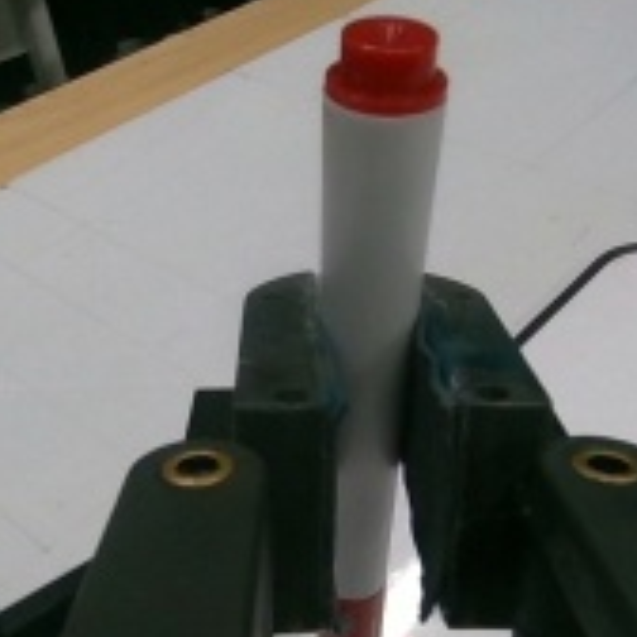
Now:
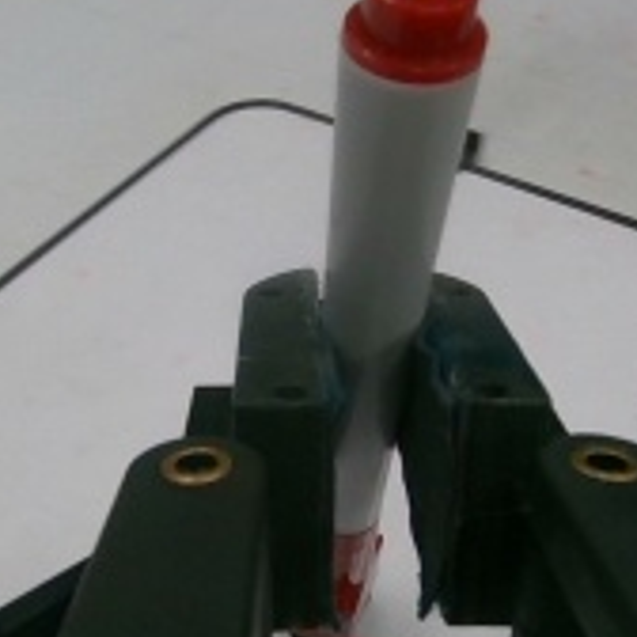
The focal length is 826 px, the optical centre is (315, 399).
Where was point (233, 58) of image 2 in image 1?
[598, 192]
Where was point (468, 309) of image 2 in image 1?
on the gripper
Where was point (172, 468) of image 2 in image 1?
on the gripper
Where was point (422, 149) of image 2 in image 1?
moved
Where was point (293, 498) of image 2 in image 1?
on the gripper
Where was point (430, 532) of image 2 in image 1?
on the gripper
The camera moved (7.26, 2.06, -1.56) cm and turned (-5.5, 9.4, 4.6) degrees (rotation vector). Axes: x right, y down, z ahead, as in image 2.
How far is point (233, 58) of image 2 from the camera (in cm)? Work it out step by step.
Same point in image 1: (598, 192)
Lens distortion: small
Without the rotation = (598, 192) rotated by (5.5, -9.4, -4.6) degrees = (439, 99)
Parallax in x = 439 - 233 = 206 px
Pixels from centre = 439 - 315 = 124 px
Depth = (focal length · move right - pixels from centre · move ahead) / parallax = (826 · 7.26 - 124 · (-1.56)) / 206 = (5996.76 - (-193.44)) / 206 = 6190.2 / 206 = 30.0 cm
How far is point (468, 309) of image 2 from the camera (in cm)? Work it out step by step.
Same point in image 1: it moves with the camera, so can't triangulate
Estimated depth ≈ 10.4 cm
